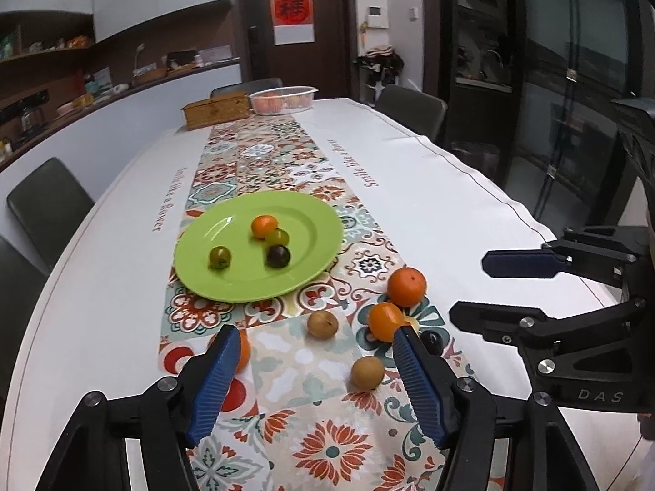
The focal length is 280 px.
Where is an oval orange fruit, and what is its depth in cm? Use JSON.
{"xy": [385, 321], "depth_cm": 23.7}
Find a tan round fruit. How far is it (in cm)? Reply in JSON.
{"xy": [366, 373], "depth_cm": 20.5}
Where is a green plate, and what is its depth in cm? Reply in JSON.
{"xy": [211, 285], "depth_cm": 29.4}
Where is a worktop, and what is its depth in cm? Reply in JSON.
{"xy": [92, 312], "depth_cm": 28.7}
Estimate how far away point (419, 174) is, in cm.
50.6
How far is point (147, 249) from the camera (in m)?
0.379
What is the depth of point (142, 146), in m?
1.677
